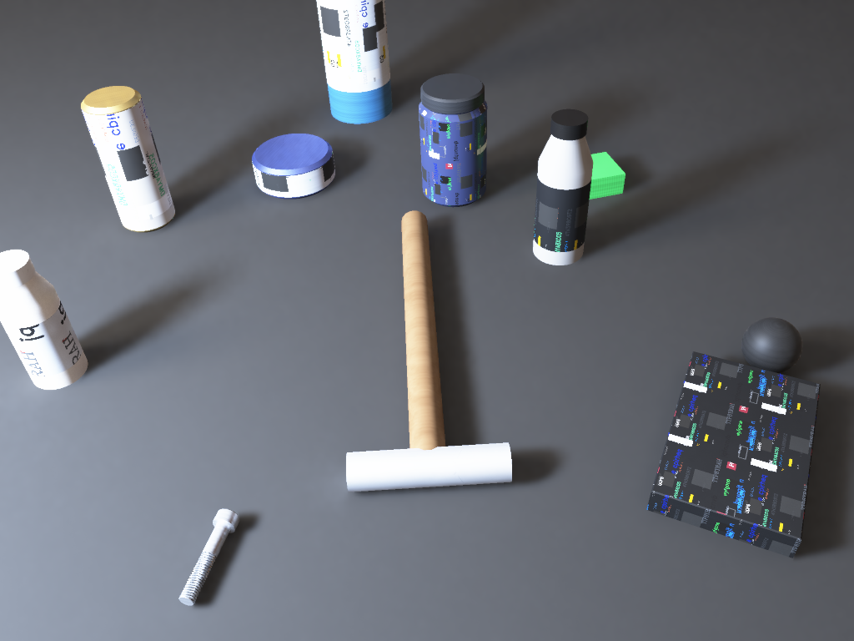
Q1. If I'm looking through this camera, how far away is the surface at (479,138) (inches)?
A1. 29.4 inches

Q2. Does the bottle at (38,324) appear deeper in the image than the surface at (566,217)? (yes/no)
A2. no

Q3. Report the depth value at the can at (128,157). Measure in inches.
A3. 28.5 inches

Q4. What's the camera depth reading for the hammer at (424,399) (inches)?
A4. 22.1 inches

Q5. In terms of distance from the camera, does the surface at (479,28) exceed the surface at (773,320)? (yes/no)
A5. yes

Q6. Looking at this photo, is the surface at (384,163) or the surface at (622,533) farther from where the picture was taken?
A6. the surface at (384,163)

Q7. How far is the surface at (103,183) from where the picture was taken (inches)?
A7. 33.7 inches

